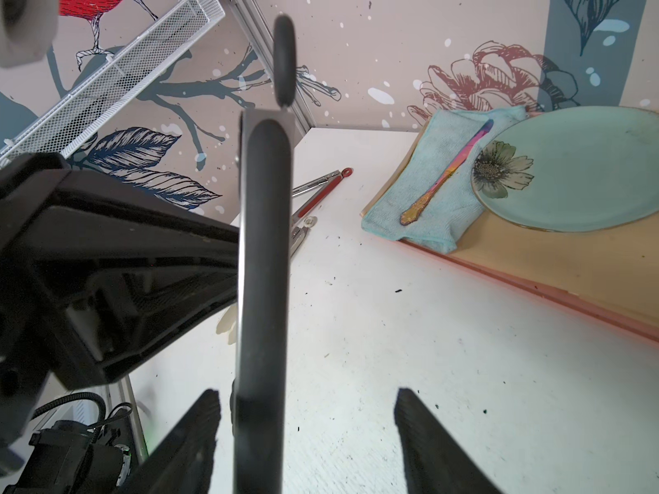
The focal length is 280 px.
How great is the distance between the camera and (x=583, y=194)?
0.347 meters

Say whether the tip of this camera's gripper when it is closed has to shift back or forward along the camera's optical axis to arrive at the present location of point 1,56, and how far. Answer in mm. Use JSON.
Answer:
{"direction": "back", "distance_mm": 32}

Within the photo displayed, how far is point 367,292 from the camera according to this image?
1.356 ft

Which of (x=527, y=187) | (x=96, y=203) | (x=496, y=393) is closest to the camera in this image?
(x=96, y=203)

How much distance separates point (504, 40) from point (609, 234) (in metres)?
0.288

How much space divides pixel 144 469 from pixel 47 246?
6.3cm

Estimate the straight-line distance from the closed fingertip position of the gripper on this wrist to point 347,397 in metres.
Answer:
0.278

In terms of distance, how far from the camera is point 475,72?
18.59 inches

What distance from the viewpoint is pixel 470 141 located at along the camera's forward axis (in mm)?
474

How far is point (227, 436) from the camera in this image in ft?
1.234

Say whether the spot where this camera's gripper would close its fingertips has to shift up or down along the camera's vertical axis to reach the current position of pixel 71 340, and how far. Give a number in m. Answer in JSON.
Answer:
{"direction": "up", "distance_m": 0.020}

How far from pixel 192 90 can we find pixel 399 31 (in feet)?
1.456

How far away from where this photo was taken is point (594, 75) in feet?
1.289

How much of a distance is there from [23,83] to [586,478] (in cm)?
86.1

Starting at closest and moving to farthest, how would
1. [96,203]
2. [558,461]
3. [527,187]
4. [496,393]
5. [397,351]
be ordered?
[96,203] → [558,461] → [496,393] → [397,351] → [527,187]

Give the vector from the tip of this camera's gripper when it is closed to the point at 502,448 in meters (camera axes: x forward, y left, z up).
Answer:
(0.171, -0.162, -0.120)

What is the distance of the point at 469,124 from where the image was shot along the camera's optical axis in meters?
0.487

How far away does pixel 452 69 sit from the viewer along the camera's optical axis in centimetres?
48.9

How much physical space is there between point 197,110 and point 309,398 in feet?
2.018

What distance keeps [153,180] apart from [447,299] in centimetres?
63.0

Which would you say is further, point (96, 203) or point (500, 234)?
point (500, 234)

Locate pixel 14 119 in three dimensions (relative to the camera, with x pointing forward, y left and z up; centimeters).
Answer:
(42.7, 54.5, 20.5)

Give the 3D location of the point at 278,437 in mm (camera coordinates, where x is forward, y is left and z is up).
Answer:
(91, 17, -59)

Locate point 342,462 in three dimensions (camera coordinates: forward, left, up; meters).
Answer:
(0.308, -0.013, -0.220)

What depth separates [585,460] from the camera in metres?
0.245

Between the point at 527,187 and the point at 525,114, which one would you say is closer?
the point at 527,187

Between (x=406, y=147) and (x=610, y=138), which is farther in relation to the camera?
(x=406, y=147)
